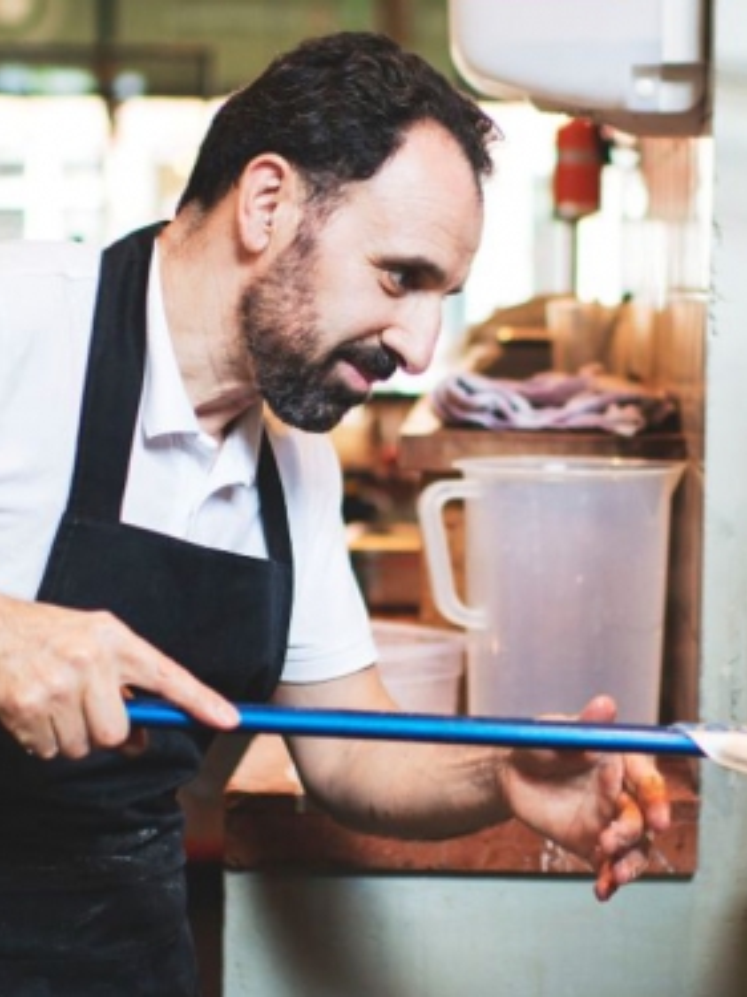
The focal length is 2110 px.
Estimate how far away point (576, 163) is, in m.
3.957
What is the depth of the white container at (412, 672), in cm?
259.6
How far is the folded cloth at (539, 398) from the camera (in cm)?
294.1
